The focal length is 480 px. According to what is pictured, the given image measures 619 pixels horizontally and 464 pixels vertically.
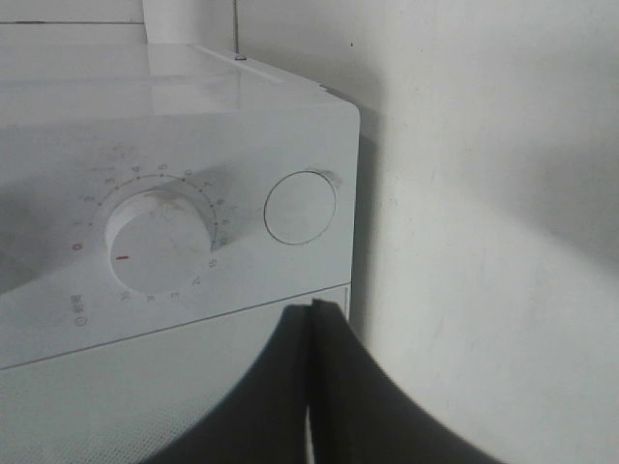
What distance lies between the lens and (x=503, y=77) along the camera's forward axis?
0.526 ft

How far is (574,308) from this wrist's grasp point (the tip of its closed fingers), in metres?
0.084

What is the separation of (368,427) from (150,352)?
6.59 inches

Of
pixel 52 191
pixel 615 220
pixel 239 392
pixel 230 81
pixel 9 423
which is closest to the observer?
pixel 239 392

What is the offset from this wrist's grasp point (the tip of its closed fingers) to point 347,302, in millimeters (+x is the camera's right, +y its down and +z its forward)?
(20, 15, 130)

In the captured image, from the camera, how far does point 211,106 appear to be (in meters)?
0.194

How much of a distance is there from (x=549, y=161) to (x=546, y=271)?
35mm

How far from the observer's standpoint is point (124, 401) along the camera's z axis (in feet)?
0.712

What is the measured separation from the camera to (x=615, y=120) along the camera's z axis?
12.8 centimetres

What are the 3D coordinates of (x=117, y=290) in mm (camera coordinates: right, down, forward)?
(-77, 31, 195)

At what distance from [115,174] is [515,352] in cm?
15.7

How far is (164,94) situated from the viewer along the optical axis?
0.214m

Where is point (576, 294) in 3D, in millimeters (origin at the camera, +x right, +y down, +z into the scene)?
(80, 24, 146)

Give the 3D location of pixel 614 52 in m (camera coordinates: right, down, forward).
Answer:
(0.079, -0.042, 0.126)

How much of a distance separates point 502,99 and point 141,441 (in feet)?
0.705

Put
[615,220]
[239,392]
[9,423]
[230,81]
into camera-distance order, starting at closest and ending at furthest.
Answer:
[239,392]
[615,220]
[9,423]
[230,81]

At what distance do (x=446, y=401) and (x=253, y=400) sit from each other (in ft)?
0.536

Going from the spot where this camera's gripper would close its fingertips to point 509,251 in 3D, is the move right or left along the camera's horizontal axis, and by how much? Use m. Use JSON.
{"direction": "right", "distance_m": 0.069}

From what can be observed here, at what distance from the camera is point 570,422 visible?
15.5cm

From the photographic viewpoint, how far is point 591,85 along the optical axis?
0.133m

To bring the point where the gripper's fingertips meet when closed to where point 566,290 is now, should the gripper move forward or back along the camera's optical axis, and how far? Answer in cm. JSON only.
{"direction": "forward", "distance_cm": 2.9}

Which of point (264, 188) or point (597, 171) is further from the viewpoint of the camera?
point (264, 188)

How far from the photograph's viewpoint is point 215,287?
213mm

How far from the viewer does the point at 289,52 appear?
0.318 meters

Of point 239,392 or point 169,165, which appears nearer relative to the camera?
point 239,392

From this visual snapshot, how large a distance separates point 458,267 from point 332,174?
2.65 inches

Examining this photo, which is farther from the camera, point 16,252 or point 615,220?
point 16,252
